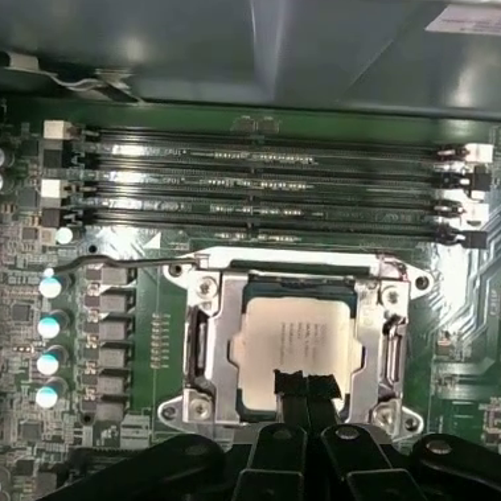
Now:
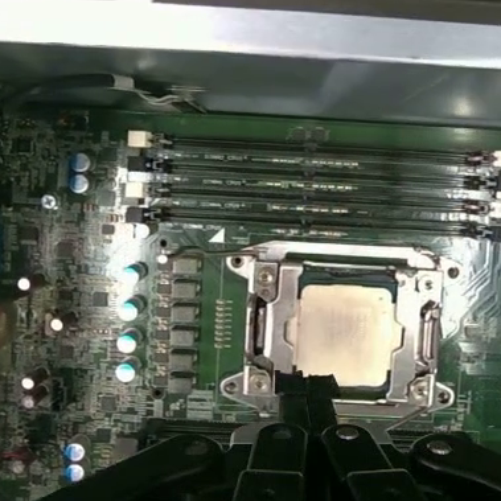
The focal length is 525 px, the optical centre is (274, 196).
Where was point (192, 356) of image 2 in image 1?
[124, 377]
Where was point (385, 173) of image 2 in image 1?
[343, 170]
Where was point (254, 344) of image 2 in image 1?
[195, 364]
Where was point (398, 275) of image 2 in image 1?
[358, 286]
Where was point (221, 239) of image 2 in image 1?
[157, 245]
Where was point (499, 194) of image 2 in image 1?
[474, 194]
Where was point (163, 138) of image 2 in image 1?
[85, 129]
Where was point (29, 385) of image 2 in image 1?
out of view
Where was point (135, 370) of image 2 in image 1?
[59, 394]
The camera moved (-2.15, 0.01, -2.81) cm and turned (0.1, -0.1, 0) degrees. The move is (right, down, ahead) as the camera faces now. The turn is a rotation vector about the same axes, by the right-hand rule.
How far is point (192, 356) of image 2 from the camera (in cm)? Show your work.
Same point in image 1: (124, 377)
Lens distortion: small
Without the rotation = (124, 377) rotated by (-0.1, 0.1, 0) degrees = (125, 378)
Parallax in x = 125 − 192 = -67 px
Pixels from centre = 125 − 274 = -149 px
Depth = (focal length × move right − pixels from centre × move ahead) / parallax = (525 × (-2.15) − (-149) × (-2.81)) / (-67) = (-1128.75 − 418.69) / (-67) = -1547.44 / (-67) = 23.1 cm
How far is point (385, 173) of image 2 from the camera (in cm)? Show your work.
Same point in image 1: (343, 170)
Lens distortion: small
Without the rotation = (343, 170) rotated by (-0.1, 0.1, 0) degrees = (344, 171)
Parallax in x = 344 − 385 = -41 px
Pixels from centre = 344 − 274 = 70 px
Depth = (focal length × move right − pixels from centre × move ahead) / parallax = (525 × (-2.15) − 70 × (-2.81)) / (-41) = (-1128.75 − (-196.7)) / (-41) = -932.05 / (-41) = 22.7 cm
